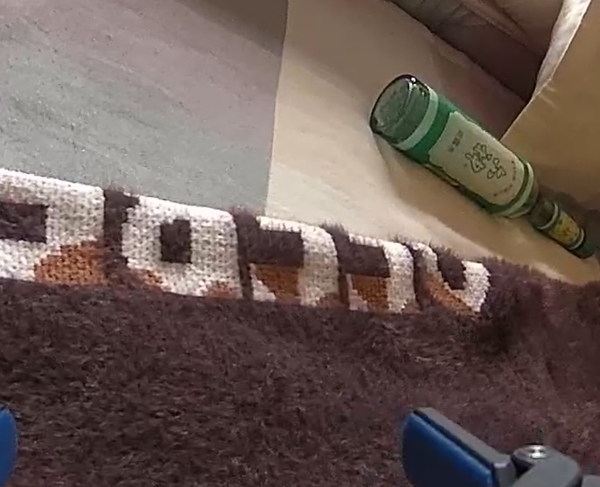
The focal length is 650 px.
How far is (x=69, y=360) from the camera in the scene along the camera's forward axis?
0.18 meters

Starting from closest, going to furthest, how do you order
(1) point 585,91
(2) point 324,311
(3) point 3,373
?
(3) point 3,373 → (2) point 324,311 → (1) point 585,91

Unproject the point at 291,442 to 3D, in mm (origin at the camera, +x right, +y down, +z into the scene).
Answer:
(-2, 67, 212)

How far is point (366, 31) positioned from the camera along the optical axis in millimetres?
568

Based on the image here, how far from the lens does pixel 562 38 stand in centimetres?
54.6

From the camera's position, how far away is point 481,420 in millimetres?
277

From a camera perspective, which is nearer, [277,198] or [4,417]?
[4,417]

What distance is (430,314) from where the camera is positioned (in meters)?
0.31

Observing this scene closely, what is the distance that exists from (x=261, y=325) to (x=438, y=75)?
1.434ft

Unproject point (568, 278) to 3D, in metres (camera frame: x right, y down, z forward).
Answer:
(0.211, 0.027, 0.479)

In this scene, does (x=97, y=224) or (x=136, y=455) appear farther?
(x=97, y=224)

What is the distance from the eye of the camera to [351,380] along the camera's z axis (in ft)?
0.82

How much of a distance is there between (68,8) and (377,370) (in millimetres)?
251

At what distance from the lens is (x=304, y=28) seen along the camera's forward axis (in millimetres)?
493

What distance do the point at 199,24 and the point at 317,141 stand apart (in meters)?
0.11

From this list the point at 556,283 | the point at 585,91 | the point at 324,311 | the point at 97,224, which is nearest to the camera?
the point at 97,224

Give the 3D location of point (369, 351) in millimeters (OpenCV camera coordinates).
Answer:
(30, 45, 271)

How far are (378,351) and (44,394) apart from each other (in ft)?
0.48

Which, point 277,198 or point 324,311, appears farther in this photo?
point 277,198

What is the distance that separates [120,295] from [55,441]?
0.06 meters

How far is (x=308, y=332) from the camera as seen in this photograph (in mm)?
254

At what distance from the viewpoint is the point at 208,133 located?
0.33 meters

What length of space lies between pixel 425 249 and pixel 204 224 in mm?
134
